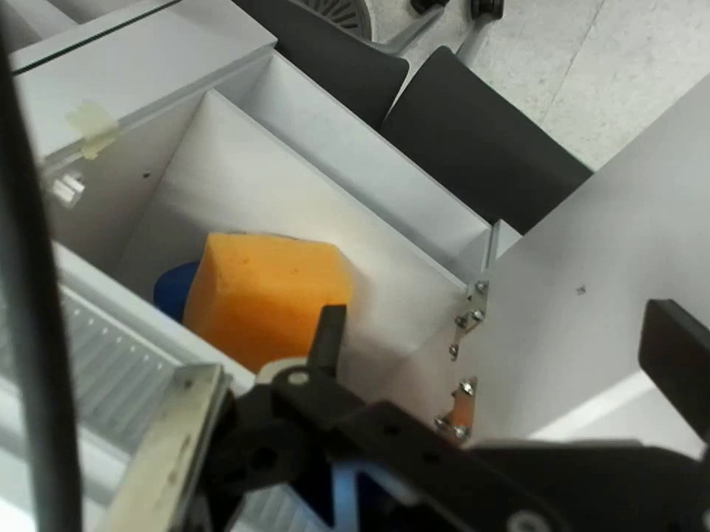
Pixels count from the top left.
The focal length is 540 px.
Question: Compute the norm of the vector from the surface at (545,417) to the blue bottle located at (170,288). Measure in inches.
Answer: 12.7 in or so.

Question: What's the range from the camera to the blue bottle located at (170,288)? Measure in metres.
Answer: Its depth is about 0.443 m.

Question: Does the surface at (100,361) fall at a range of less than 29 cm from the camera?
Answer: Yes.

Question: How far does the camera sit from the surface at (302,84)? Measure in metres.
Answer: Looks like 0.471 m.

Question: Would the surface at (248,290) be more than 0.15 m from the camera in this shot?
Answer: Yes.

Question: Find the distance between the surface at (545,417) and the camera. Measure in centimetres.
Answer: That's 21.3 cm.

